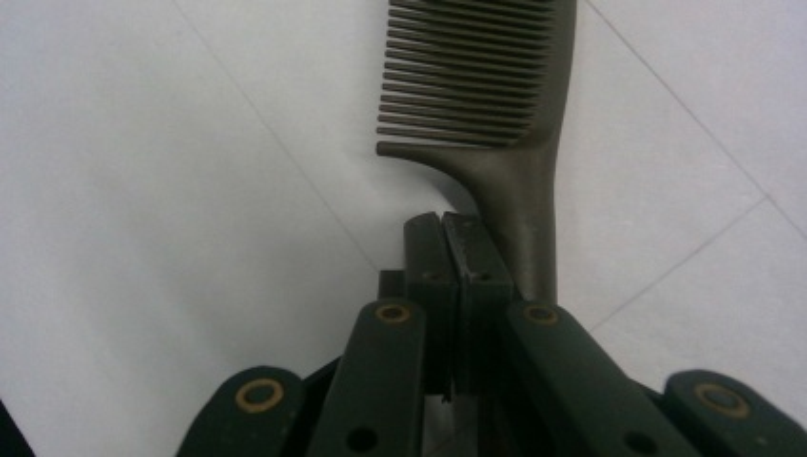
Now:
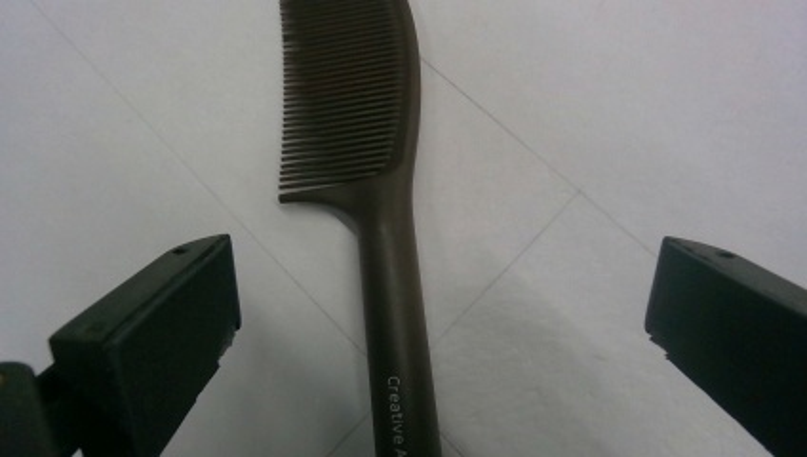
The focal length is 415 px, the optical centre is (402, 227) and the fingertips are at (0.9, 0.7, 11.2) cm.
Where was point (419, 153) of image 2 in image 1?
[564, 123]
